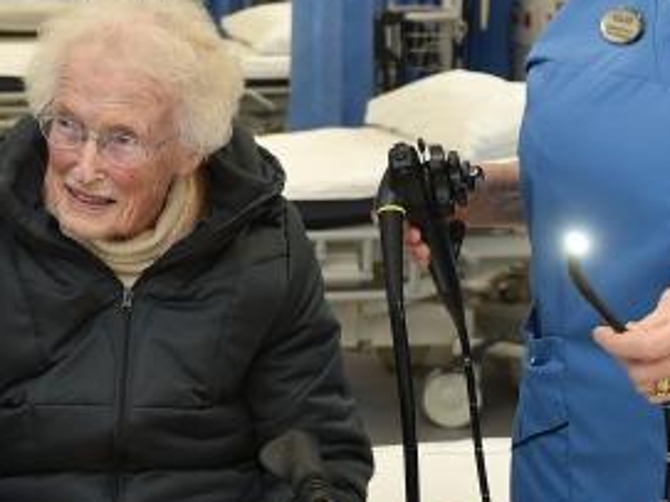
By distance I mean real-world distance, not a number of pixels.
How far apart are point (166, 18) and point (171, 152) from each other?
193 mm

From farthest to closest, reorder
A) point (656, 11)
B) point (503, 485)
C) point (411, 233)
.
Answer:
point (503, 485) → point (411, 233) → point (656, 11)

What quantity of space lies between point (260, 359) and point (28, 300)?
29cm

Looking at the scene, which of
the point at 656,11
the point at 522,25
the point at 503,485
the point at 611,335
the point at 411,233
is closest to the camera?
the point at 611,335

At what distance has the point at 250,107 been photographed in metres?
7.14

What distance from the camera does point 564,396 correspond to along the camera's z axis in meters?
1.63

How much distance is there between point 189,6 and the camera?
7.07ft

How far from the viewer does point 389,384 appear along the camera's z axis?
4.78 meters

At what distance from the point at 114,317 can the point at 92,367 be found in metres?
0.06

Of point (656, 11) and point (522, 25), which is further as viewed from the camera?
point (522, 25)

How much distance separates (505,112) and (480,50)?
6.80 feet

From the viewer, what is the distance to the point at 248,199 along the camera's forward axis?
2.00 meters

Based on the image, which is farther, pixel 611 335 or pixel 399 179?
pixel 399 179

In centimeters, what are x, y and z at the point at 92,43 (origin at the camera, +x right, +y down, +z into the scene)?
(-29, -25, 200)

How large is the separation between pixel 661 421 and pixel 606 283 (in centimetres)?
14

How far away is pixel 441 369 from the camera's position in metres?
4.30

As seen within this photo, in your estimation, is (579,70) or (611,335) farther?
(579,70)

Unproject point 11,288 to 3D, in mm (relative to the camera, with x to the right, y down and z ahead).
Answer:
(-375, 44, 1901)

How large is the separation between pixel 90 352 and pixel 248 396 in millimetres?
208

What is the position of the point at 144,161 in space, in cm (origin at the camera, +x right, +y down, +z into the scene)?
(-23, -11, 196)

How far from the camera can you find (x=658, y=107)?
149 cm

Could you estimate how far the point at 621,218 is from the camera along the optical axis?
4.95 ft

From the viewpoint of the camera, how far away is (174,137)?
198 centimetres
